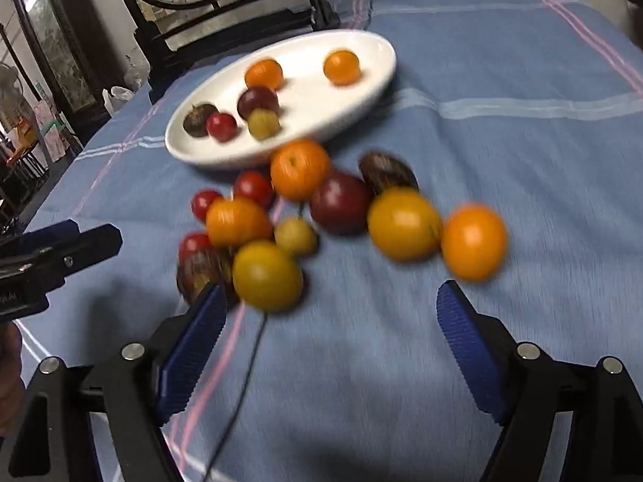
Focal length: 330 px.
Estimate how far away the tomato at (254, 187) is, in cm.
25.0
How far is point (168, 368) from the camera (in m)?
0.064
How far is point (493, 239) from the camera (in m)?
0.140
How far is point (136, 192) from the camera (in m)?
0.322
